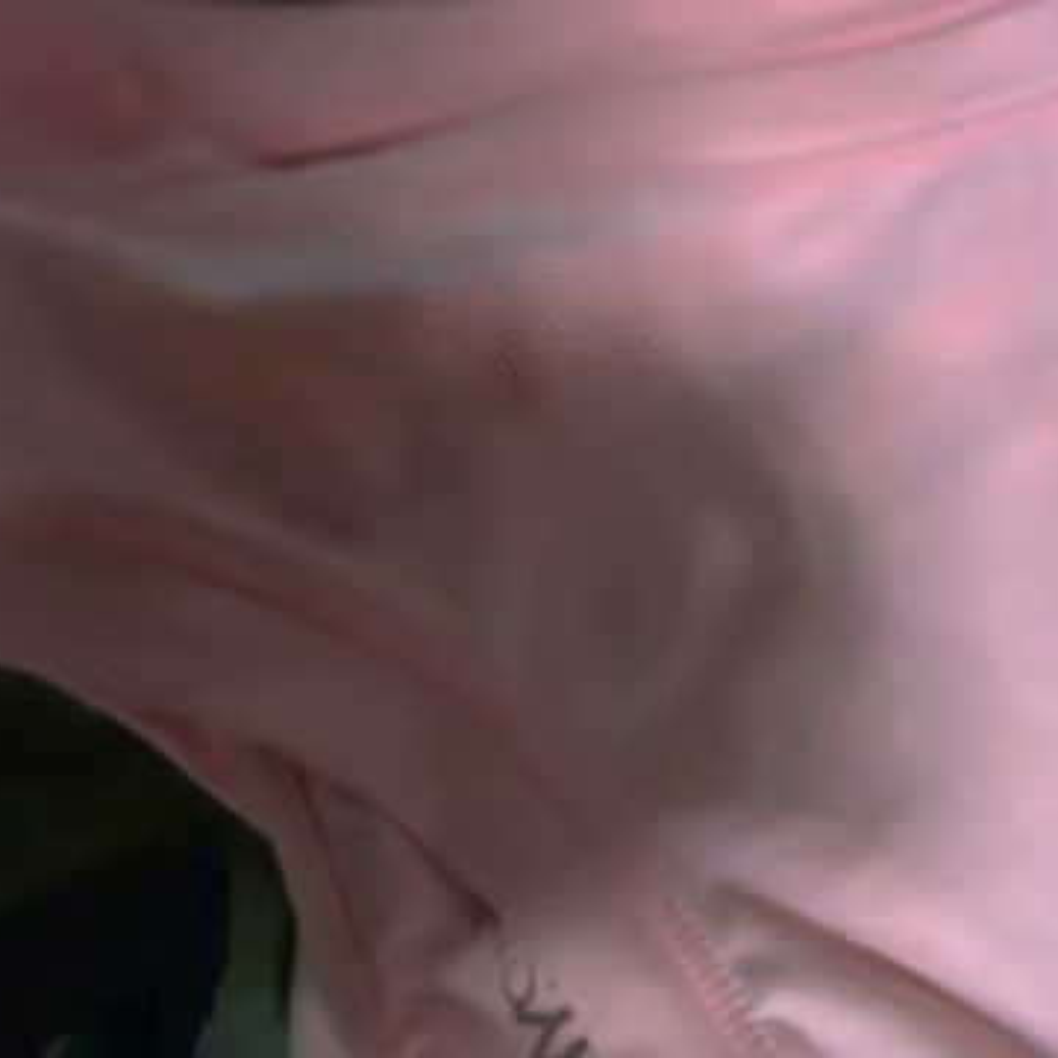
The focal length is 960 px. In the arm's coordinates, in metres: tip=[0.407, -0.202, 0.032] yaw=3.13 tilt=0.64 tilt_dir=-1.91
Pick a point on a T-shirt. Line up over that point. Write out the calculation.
T-shirt: at (759, 456)
Going straight down, the gripper lands at: (596, 816)
Offset right in the picture: about 0.024 m
Offset up in the picture: about 0.051 m
Picture right, in the arm's axes = (cos(yaw), sin(yaw)) = (cos(3.13), sin(3.13)) = (-1.000, 0.012)
Picture up, in the arm's axes = (-sin(yaw), cos(yaw)) = (-0.012, -1.000)
Move = offset right * picture right + offset up * picture up = 0.024 * (-1.000, 0.012) + 0.051 * (-0.012, -1.000) = (-0.025, -0.051) m
Goal = tip + move = (0.407, -0.202) + (-0.025, -0.051) = (0.382, -0.253) m
Distance to move = sqrt((-0.025)^2 + (-0.051)^2) = 0.057 m
Already lined up (within 0.02 m)? 0.057 >= 0.02, so no
